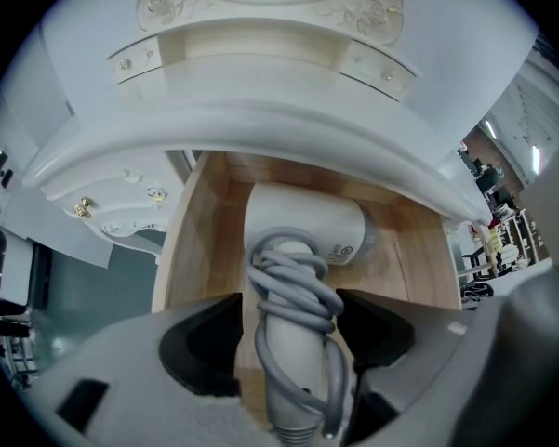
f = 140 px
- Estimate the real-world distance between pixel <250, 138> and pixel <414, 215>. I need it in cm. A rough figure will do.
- ~26 cm
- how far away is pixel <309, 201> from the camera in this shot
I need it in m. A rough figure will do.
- 0.11 m.
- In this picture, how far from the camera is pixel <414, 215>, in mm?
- The camera is 176 mm from pixel <414, 215>.
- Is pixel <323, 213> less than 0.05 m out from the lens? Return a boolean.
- false
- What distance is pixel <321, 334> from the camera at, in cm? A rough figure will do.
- That's 8 cm.
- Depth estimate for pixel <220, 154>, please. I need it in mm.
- It's about 139 mm away.
